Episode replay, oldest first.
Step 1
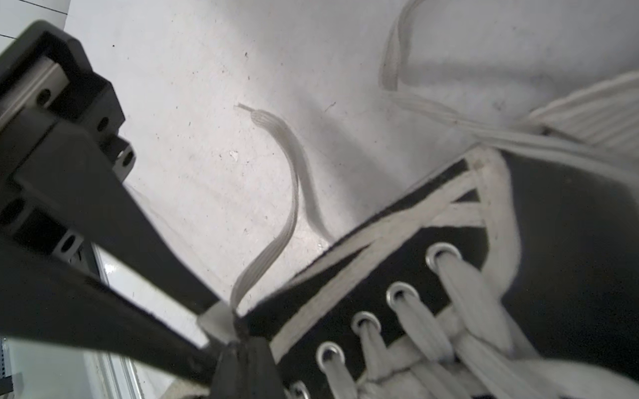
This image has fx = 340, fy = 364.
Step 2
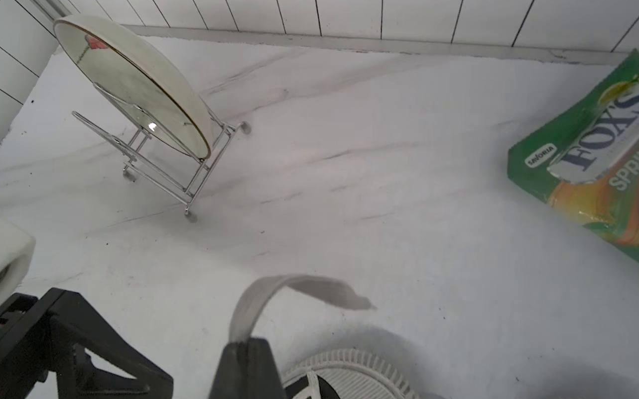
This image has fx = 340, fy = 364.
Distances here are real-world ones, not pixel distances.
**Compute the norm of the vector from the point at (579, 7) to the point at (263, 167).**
Around 0.323 metres.

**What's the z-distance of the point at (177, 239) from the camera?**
0.365 metres.

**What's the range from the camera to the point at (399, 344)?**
Its depth is about 0.310 metres.

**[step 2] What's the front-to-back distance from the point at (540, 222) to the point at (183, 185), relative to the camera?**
That's about 0.058 metres.

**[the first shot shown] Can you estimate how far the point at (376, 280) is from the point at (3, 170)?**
Around 0.108 metres.

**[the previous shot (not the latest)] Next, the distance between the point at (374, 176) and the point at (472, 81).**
0.052 metres or so.

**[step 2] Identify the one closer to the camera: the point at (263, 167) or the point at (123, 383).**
The point at (123, 383) is nearer.

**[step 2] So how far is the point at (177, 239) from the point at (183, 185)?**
My estimate is 0.063 metres.

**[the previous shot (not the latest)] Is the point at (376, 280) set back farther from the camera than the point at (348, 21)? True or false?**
false

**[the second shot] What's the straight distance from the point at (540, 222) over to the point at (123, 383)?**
I'd say 0.332 metres.

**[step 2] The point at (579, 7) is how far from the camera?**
It's roughly 0.347 metres from the lens.

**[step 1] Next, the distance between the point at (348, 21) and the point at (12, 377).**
Somewhere around 0.853 metres.

